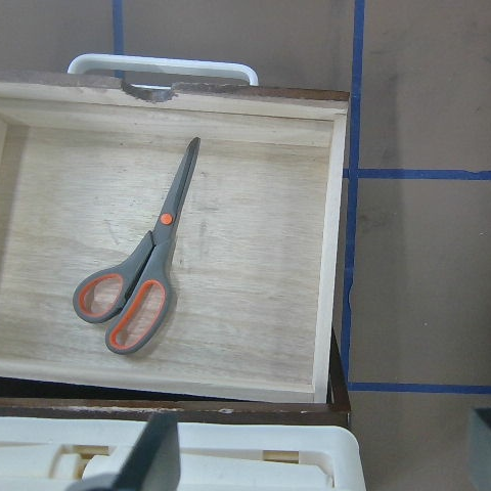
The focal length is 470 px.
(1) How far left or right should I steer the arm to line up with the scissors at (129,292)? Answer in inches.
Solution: Left: 5.8 in
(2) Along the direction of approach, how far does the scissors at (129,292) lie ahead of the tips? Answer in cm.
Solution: 25.0 cm
